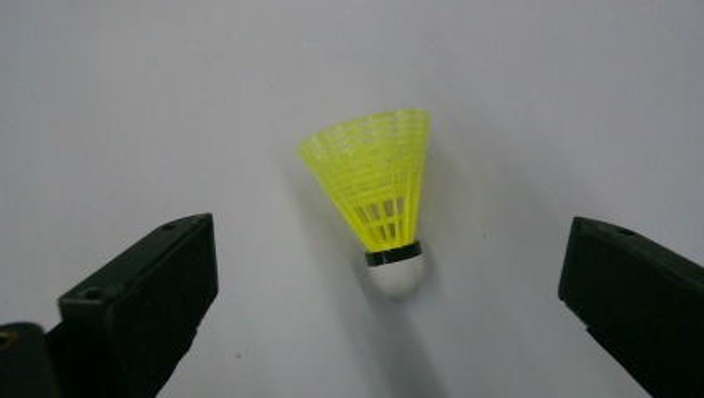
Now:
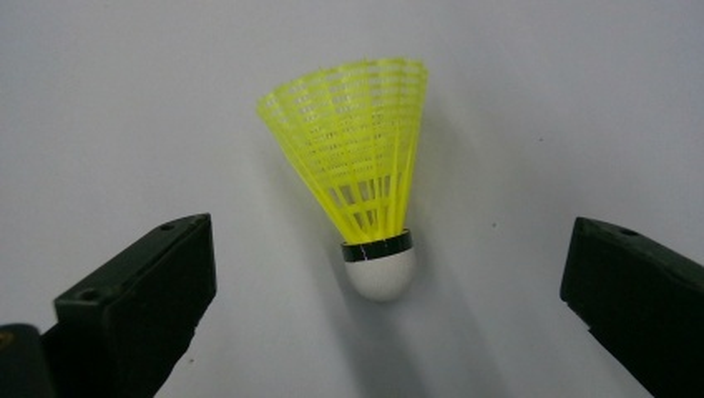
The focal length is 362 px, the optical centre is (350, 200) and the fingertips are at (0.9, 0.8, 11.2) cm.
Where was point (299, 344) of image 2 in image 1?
[329, 337]
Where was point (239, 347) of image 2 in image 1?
[279, 343]
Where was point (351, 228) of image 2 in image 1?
[374, 238]
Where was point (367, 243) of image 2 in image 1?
[387, 250]
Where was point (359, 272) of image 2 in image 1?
[380, 274]
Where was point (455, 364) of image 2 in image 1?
[459, 350]
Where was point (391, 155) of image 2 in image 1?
[405, 180]
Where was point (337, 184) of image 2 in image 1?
[365, 204]
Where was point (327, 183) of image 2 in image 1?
[357, 203]
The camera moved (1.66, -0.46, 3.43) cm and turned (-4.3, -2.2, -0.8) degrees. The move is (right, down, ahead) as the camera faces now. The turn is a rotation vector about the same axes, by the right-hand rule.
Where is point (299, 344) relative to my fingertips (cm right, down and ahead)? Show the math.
In image 1: (329, 337)
Lens distortion: small
Corrected for the turn = (329, 337) rotated by (4.3, 2.2, 0.8) degrees = (342, 306)
Parallax in x = 342 - 299 = 43 px
Pixels from centre = 342 - 350 = -8 px
Depth = (focal length * move right - pixels from centre * move ahead) / parallax = (362 * 1.66 - (-8) * 3.43) / 43 = (600.92 - (-27.44)) / 43 = 628.36 / 43 = 14.6 cm
Right of the camera = (x - centre x) * depth / focal length = (299 - 350) * 14.6 / 362 = -2.1 cm
Down from the camera = (y - centre y) * depth / focal length = (344 - 200) * 14.6 / 362 = 5.8 cm
Offset = (right, down, depth) - fingertips = (-2.1, 5.8, 14.6) - (0.9, 0.8, 11.2) = (-3.0, 5.0, 3.4) cm
Between the fingers? no
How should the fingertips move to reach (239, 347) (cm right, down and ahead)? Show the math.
In image 1: (279, 343)
Lens distortion: small
Corrected for the turn = (279, 343) rotated by (4.3, 2.2, 0.8) degrees = (293, 311)
Parallax in x = 293 - 239 = 54 px
Pixels from centre = 293 - 350 = -57 px
Depth = (focal length * move right - pixels from centre * move ahead) / parallax = (362 * 1.66 - (-57) * 3.43) / 54 = (600.92 - (-195.51)) / 54 = 796.43 / 54 = 14.7 cm
Right of the camera = (x - centre x) * depth / focal length = (239 - 350) * 14.7 / 362 = -4.5 cm
Down from the camera = (y - centre y) * depth / focal length = (347 - 200) * 14.7 / 362 = 6.0 cm
Offset = (right, down, depth) - fingertips = (-4.5, 6.0, 14.7) - (0.9, 0.8, 11.2) = (-5.4, 5.2, 3.5) cm
Between the fingers? no
